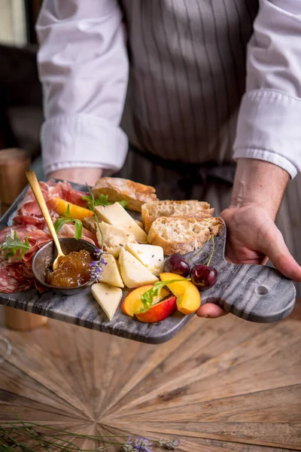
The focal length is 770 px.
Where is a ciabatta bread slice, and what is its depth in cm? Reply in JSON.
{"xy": [183, 233], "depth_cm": 89.1}
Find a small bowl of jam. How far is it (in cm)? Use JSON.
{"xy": [66, 267], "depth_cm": 82.4}
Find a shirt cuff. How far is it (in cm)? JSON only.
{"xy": [82, 143], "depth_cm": 105.1}
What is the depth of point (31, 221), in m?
0.908
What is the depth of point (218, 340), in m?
0.971
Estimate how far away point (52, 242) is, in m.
0.853
